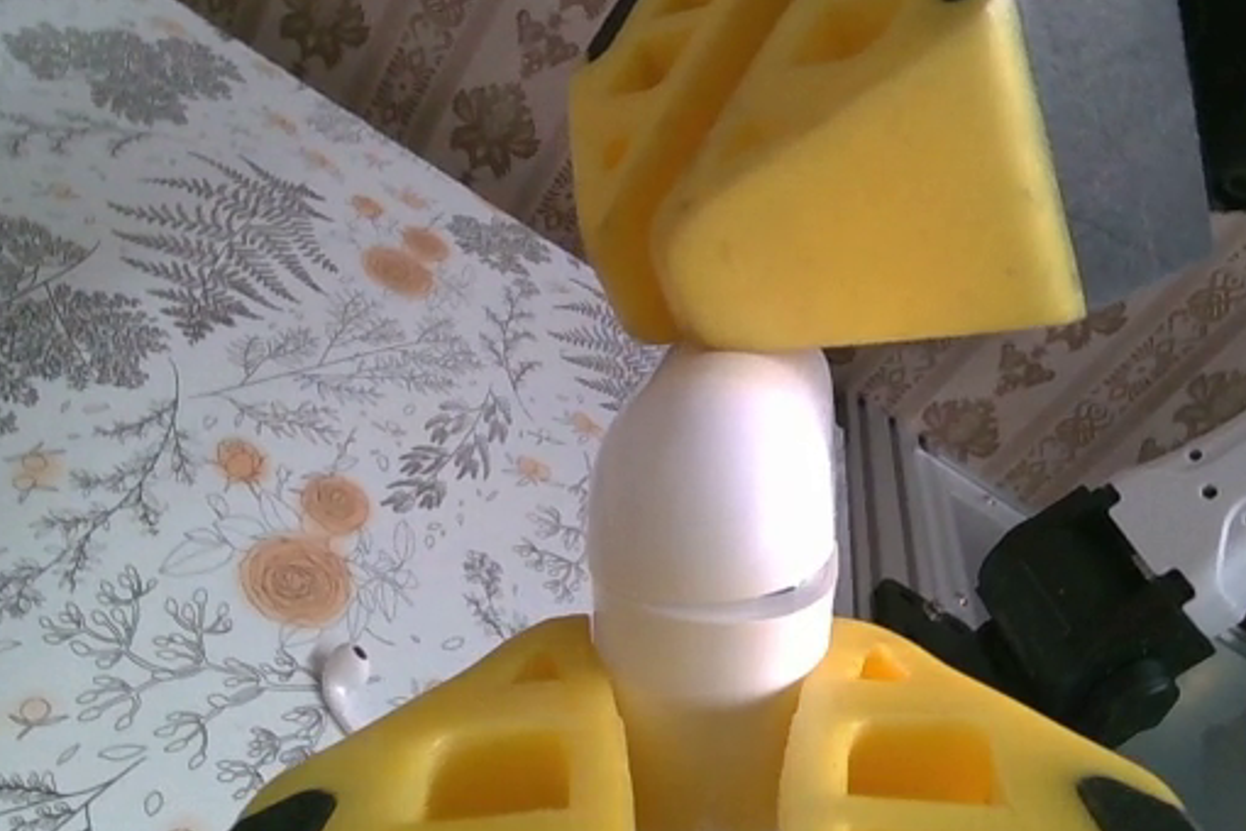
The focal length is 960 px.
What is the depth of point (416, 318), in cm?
49.5
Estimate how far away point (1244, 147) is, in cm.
12.6
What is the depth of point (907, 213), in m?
0.09
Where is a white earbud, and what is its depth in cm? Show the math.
Location: (348, 668)
Edges: (340, 726), (348, 643)
Apparent size = sqrt((348 - 340)^2 + (726 - 643)^2) = 83 px
Real size: about 2.6 cm
Depth = focal length * real size / apparent size = 960 * 2.6 / 83 = 30.1 cm
